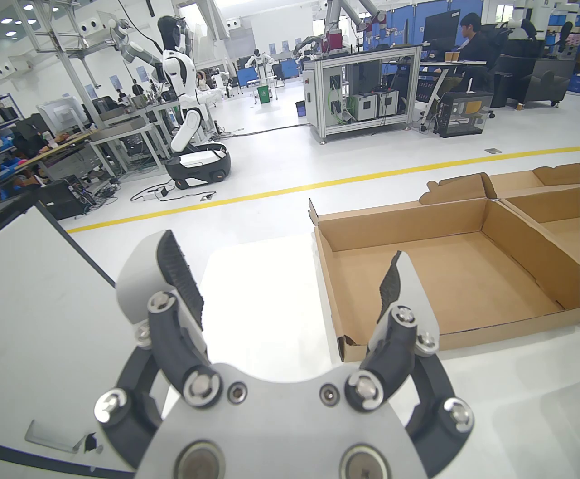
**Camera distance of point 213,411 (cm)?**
around 5.7 cm

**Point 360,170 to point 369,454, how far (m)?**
around 2.344 m

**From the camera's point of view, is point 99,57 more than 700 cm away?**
no

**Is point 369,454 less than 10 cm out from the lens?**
yes

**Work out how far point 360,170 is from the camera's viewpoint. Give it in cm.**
around 213.3 cm

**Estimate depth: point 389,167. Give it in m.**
around 2.088 m

